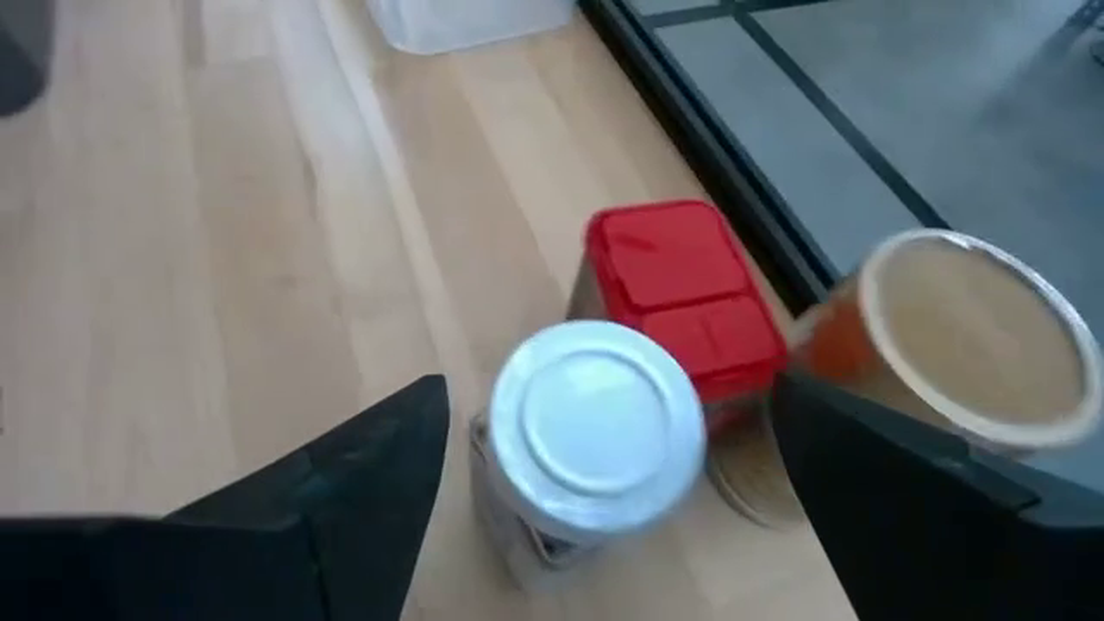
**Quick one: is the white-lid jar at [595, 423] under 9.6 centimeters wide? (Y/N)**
Y

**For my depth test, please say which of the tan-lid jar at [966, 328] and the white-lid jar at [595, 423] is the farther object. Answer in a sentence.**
The tan-lid jar is farther.

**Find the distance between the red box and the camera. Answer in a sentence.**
Its depth is about 15.6 centimeters.

